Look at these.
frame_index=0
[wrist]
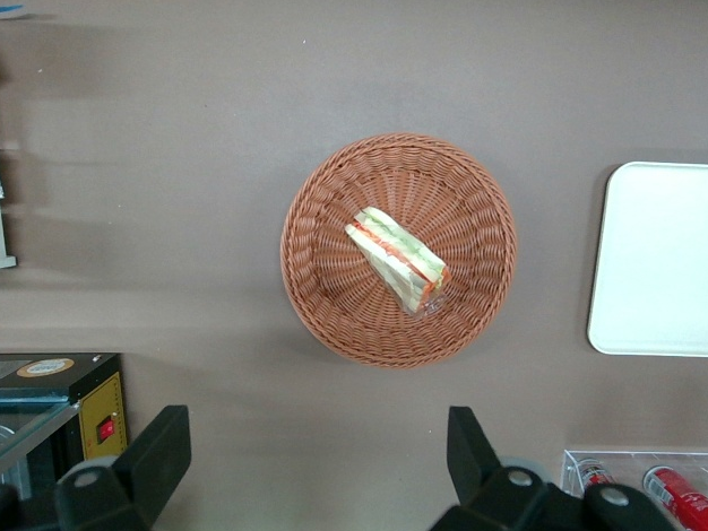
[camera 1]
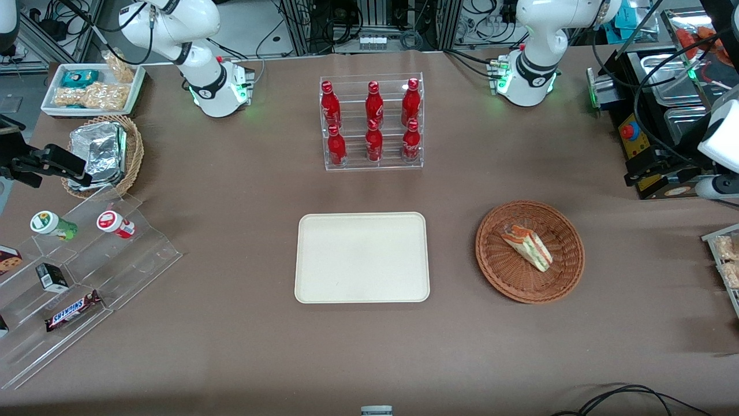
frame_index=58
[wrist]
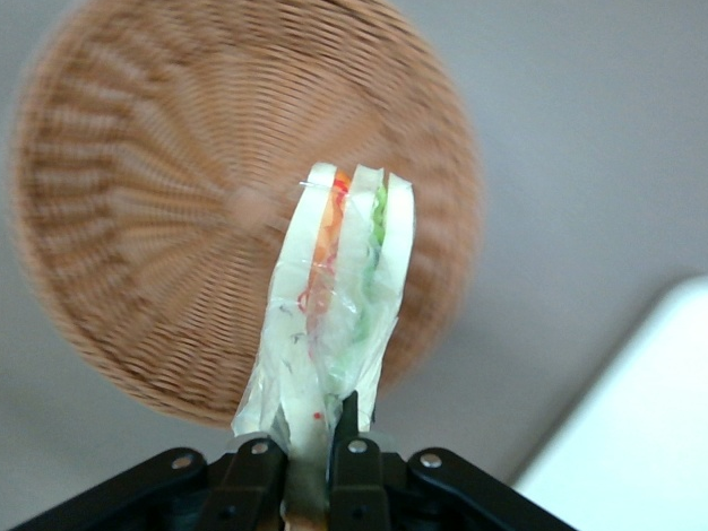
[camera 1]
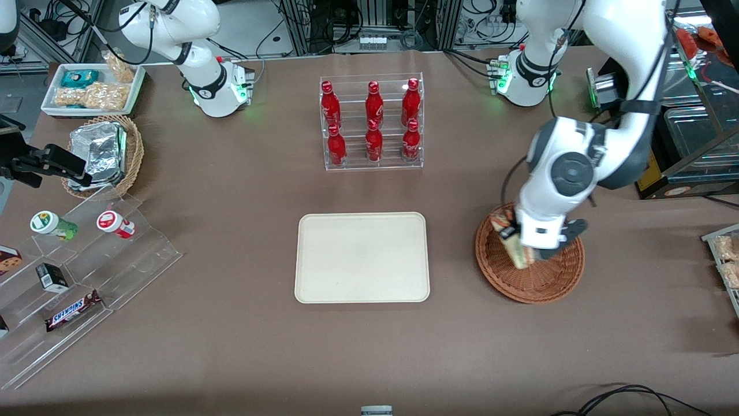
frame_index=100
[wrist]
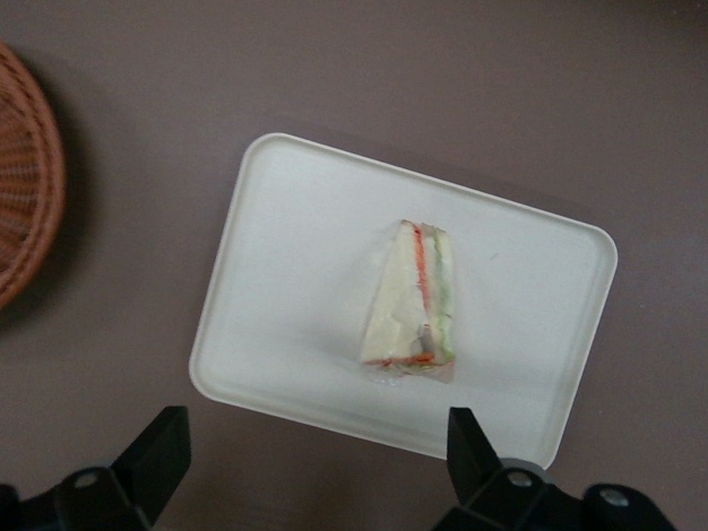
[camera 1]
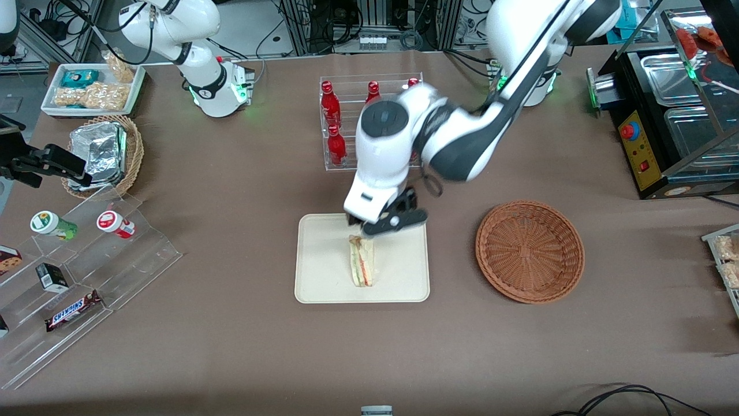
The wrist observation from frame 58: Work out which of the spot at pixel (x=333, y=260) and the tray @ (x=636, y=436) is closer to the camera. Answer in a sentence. The spot at pixel (x=333, y=260) is closest.
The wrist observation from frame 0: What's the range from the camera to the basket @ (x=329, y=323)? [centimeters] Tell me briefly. Somewhere near 57.1 centimetres.
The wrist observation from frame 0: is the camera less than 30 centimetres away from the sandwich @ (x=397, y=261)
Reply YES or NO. NO.
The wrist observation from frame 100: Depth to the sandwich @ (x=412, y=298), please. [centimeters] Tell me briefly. Roughly 41.6 centimetres.
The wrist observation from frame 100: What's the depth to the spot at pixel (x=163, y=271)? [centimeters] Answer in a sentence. It's 42.6 centimetres away.
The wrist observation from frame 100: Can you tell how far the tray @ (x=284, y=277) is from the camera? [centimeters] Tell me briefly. 42.8 centimetres.
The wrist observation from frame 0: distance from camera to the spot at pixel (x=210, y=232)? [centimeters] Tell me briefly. Roughly 59.2 centimetres.
